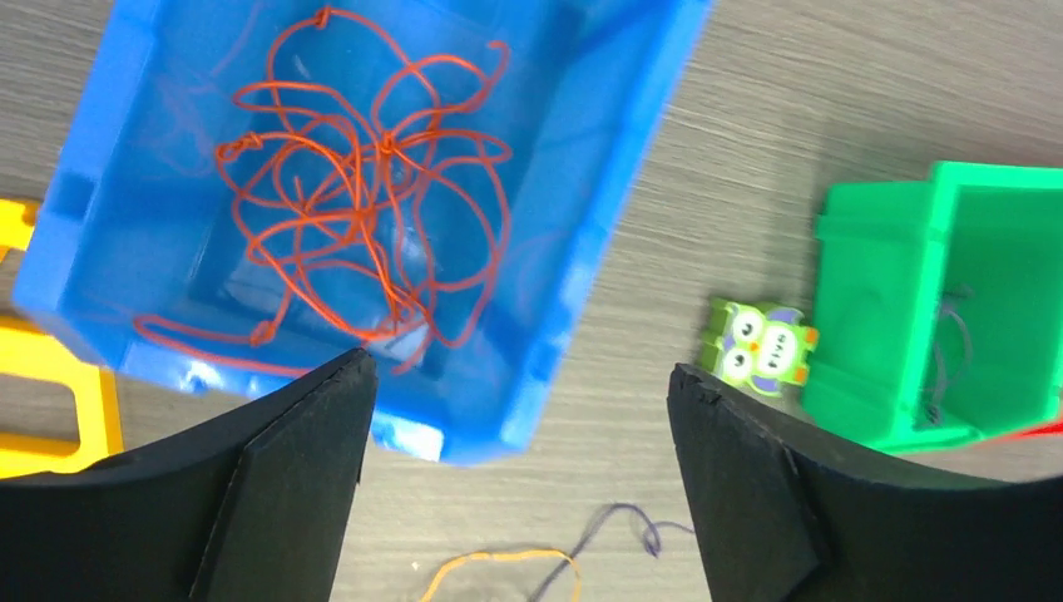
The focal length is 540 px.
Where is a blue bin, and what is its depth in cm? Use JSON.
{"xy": [602, 177], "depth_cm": 17.8}
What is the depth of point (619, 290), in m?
0.307
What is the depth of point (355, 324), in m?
0.266
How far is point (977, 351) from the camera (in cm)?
34.3
